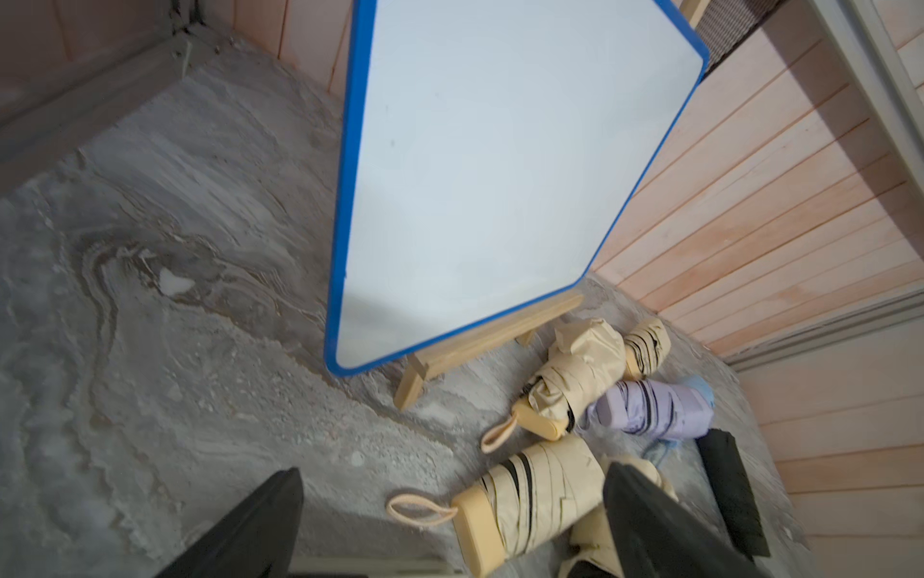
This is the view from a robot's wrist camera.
Is the cream fabric at x=544, y=488 on the gripper's right or left side?

Right

camera to the cream fabric at x=544, y=488 distance pls
A rough figure will do.

28 centimeters

